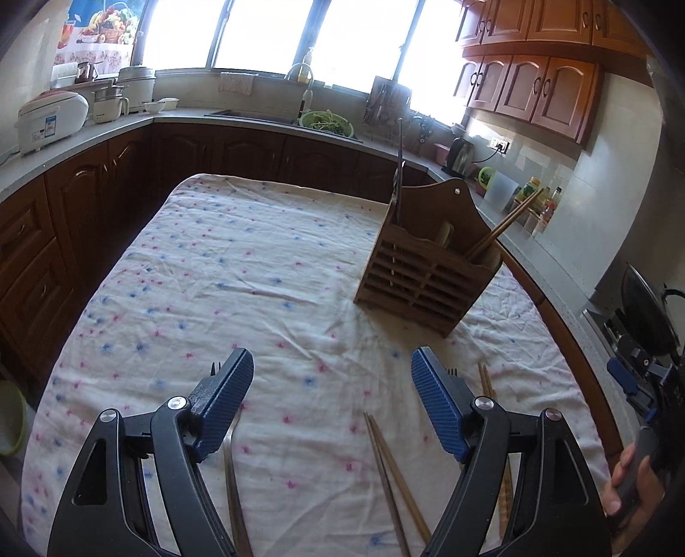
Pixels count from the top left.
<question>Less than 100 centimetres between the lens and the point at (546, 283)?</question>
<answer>yes</answer>
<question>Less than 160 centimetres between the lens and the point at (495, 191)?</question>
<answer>yes</answer>
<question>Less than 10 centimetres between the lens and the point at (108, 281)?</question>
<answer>no</answer>
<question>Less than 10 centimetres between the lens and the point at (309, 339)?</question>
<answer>no</answer>
